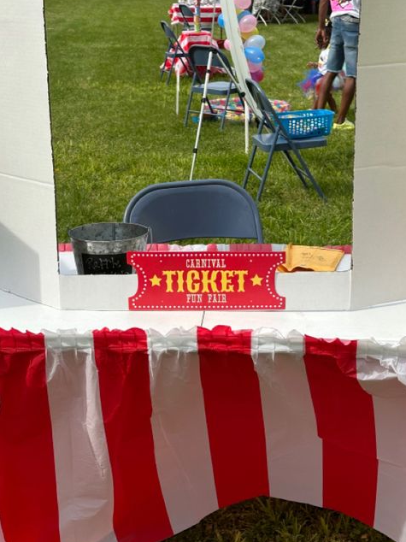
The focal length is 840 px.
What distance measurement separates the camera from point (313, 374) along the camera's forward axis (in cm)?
200

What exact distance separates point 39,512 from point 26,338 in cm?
49

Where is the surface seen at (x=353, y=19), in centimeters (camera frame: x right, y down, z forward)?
(41, -68, 225)

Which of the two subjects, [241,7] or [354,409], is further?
[241,7]

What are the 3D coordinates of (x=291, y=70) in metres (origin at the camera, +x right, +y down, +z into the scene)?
(0.62, -1.42, 5.90)

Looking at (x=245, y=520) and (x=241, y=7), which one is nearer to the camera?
(x=245, y=520)

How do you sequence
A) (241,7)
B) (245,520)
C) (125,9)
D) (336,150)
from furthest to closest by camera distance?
(125,9), (241,7), (336,150), (245,520)

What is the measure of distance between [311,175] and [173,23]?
5.63 meters

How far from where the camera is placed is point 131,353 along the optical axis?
1936 mm

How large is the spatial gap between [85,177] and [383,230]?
3.34 metres

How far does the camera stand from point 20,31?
191 centimetres

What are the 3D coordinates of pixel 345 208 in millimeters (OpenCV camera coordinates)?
(647, -285, 3789)

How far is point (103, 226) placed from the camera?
2.34 m

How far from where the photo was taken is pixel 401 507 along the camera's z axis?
216 centimetres

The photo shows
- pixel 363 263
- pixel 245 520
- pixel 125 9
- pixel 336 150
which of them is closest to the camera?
pixel 363 263

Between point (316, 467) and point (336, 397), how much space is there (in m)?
0.29

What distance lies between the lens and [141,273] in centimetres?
204

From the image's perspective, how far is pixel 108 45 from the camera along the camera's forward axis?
848 cm

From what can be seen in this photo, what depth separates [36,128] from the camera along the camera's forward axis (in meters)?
1.98

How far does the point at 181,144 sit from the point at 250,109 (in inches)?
37.5

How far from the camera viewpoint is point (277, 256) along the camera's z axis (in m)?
2.01

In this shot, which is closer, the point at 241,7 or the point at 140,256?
the point at 140,256

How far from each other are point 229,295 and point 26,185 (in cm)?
56
